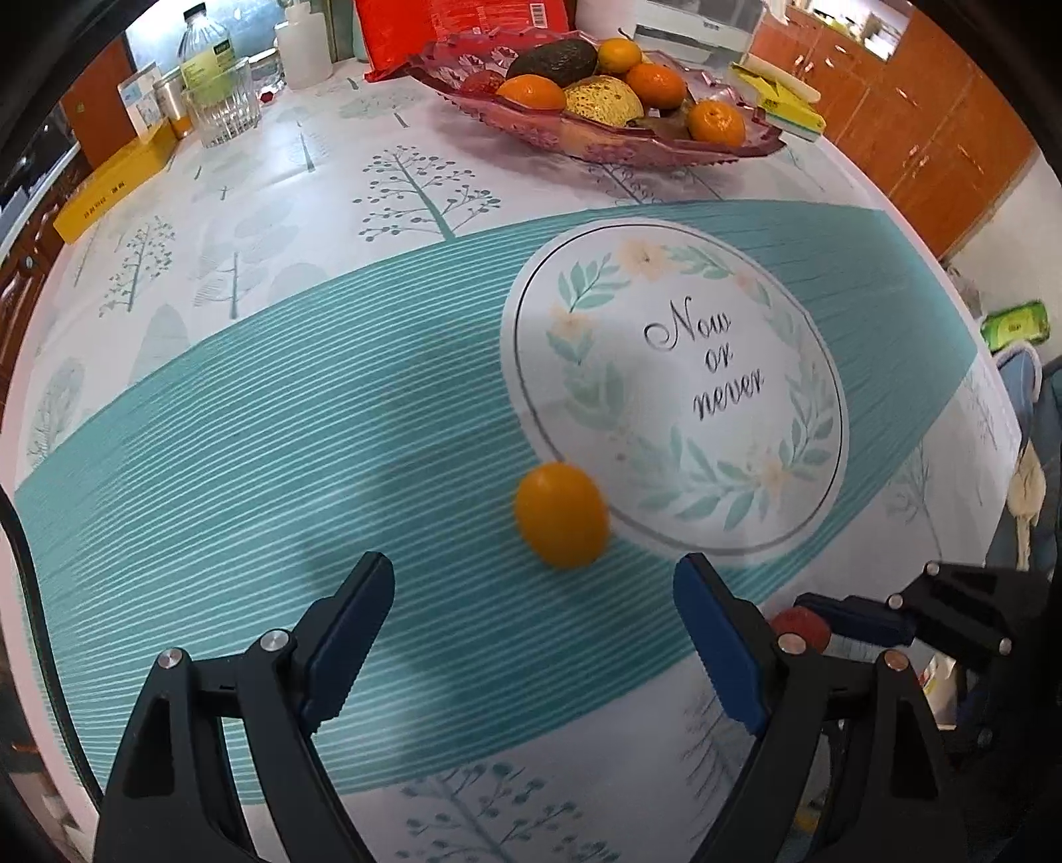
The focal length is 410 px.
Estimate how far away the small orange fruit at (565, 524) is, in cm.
13.7
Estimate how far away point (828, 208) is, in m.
0.28
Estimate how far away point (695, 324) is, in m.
0.19
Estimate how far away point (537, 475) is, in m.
0.14
